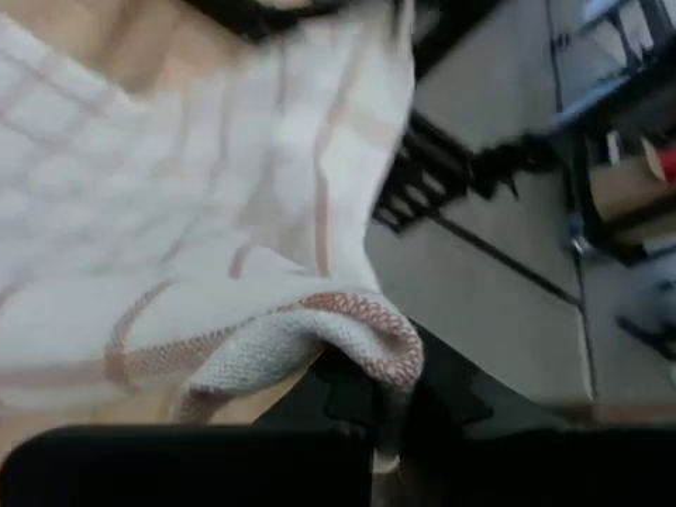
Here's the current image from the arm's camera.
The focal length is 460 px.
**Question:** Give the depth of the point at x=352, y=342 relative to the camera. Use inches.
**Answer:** That's 3.4 inches.

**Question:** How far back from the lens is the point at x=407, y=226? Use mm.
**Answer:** I'd say 920 millimeters.

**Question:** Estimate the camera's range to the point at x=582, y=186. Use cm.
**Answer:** Maybe 285.0 centimeters.

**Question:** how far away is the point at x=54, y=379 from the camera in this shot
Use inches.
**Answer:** Depth: 11.7 inches.

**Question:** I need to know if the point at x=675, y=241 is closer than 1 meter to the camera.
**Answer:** no

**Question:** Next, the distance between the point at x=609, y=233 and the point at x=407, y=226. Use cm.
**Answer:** 226.6 centimeters

